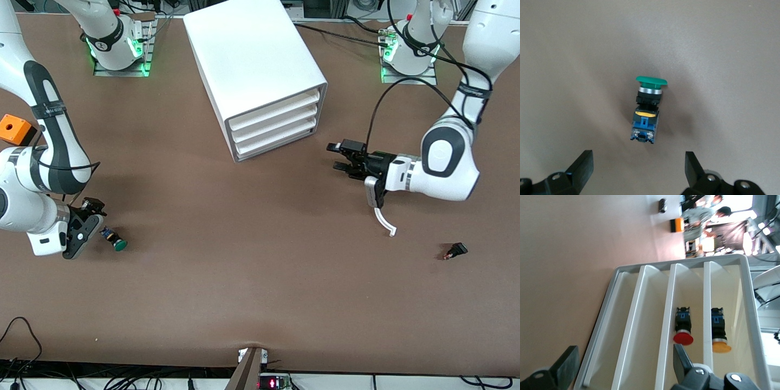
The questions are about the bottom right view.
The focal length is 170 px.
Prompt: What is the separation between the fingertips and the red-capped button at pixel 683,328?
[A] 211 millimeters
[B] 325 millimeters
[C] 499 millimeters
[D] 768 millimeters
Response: A

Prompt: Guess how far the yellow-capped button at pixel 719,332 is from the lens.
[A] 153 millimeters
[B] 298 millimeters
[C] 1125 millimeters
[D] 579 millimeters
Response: B

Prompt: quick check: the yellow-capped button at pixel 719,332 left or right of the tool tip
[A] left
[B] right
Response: B

